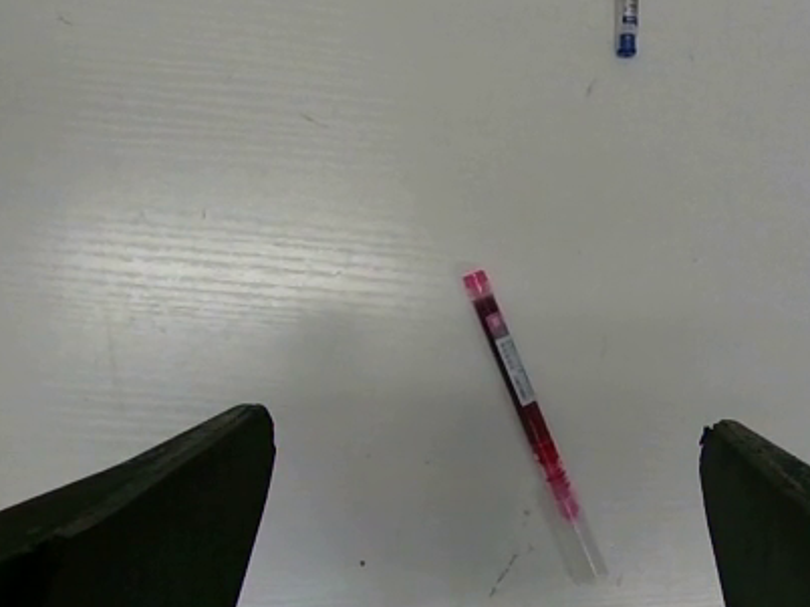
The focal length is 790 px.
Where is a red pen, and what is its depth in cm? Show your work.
Pixel: (569, 527)
Edge pixels: (469, 275), (591, 579)
Size in pixels = √((591 − 469)² + (579 − 275)²) = 328 px
Real size ≈ 14.1 cm
Distance from the camera = focal length × real size / size in pixels = 790 × 14.1 / 328 = 34.0 cm
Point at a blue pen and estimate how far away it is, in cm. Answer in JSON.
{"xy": [631, 7], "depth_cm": 33.7}
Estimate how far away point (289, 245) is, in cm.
31.1
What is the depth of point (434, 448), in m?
0.326
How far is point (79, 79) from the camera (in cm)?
29.2
